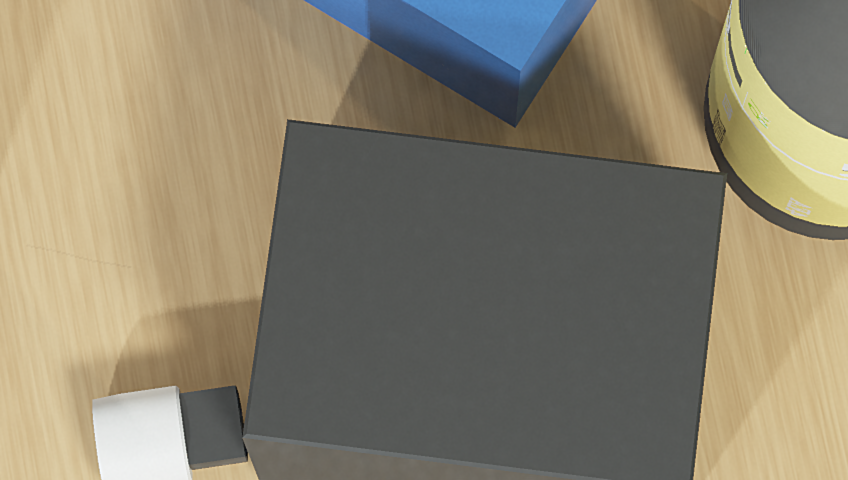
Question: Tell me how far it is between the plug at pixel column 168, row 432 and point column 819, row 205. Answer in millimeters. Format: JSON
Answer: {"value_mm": 151}

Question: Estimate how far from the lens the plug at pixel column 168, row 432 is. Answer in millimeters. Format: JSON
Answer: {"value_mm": 719}

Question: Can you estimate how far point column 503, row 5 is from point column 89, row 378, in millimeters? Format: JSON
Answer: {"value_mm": 128}

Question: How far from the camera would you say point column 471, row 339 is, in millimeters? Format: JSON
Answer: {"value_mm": 674}

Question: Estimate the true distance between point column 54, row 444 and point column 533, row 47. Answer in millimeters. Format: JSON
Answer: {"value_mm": 142}

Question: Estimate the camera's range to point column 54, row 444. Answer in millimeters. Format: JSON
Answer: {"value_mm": 738}

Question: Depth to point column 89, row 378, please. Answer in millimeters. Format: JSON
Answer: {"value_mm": 741}

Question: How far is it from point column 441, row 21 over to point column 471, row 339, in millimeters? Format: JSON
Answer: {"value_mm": 75}

